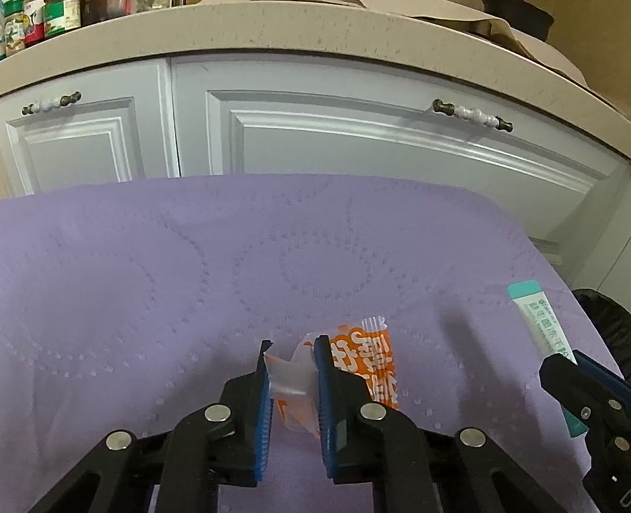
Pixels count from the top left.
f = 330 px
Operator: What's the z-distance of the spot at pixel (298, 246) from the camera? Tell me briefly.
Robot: 22.0cm, roughly.
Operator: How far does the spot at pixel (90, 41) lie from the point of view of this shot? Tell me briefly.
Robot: The spot at pixel (90, 41) sits about 27.2cm away.
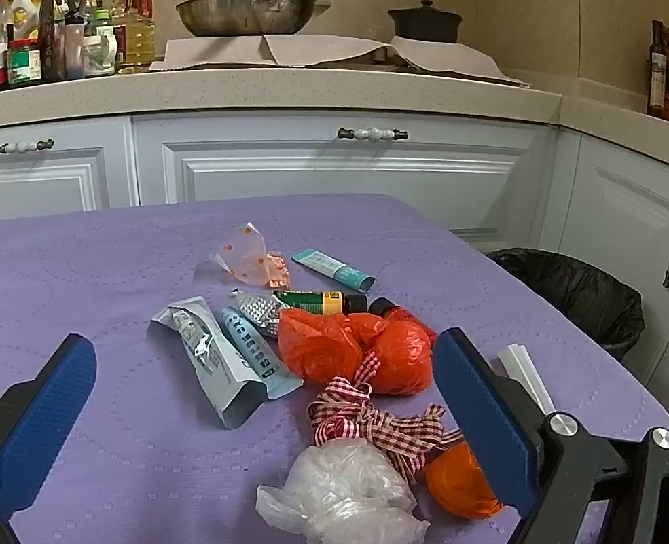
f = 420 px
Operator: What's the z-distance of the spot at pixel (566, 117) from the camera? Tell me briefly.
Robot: 67.5cm, roughly.
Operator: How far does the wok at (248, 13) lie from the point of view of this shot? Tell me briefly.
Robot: The wok at (248, 13) sits about 68.3cm away.
